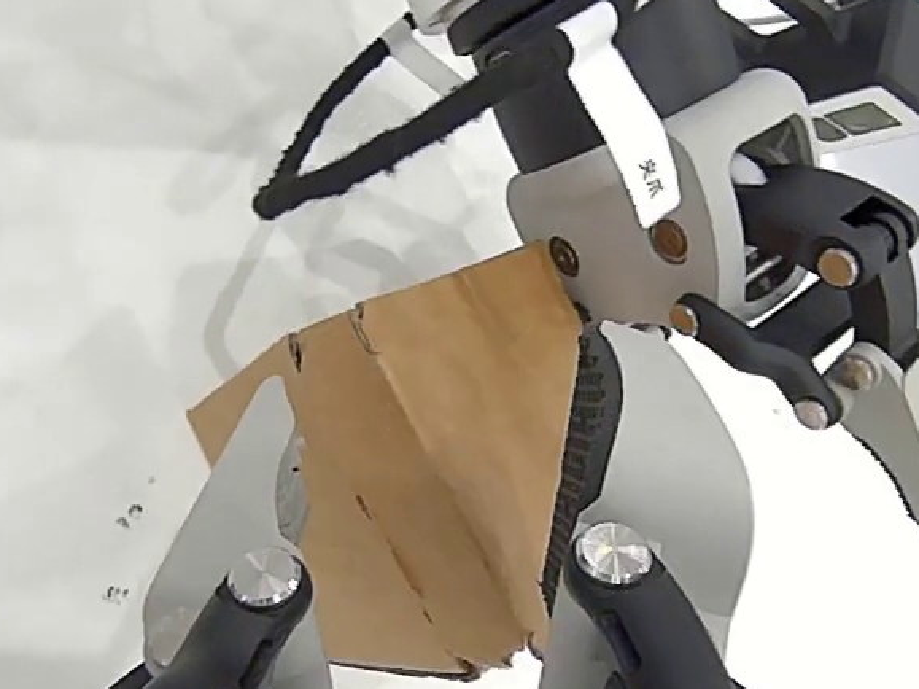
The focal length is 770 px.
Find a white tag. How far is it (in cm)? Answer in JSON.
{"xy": [604, 85], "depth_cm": 14.9}
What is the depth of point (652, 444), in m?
0.102
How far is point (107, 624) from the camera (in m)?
0.195
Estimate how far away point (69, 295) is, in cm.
20.8
